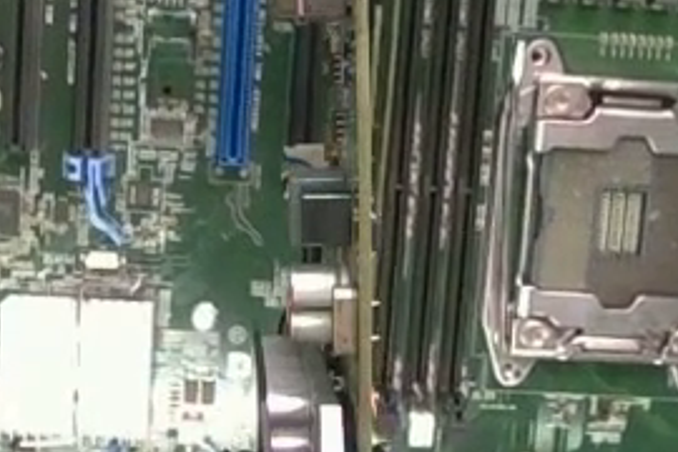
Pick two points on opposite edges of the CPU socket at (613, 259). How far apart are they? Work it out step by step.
True size: about 8.3 cm
Endpoints: (605, 361), (628, 80)
Size in pixels = sqrt((628 - 605)^2 + (361 - 80)^2) = 282 px
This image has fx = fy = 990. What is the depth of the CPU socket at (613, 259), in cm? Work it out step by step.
Distance = focal length * true size / size in pixels = 990 * 8.3 / 282 = 29.1 cm
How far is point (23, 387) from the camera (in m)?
0.290
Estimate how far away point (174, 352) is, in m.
0.294
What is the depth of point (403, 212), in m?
0.289
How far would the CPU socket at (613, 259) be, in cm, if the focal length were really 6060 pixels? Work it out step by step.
Distance = focal length * true size / size in pixels = 6060 * 8.3 / 282 = 178.4 cm
